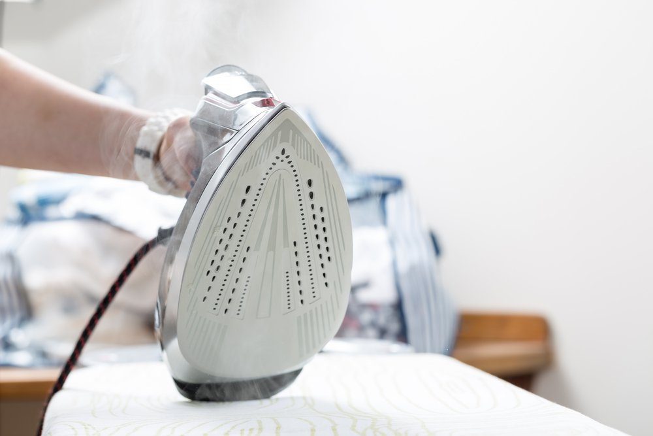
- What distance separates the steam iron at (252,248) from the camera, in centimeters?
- 78.6 centimeters
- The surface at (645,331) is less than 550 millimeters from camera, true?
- no
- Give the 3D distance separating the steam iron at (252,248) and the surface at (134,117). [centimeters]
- 23.3 centimeters
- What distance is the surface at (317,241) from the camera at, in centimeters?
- 80.9 centimeters
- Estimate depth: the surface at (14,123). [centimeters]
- 95.3 centimeters
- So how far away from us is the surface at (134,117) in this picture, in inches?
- 36.7 inches
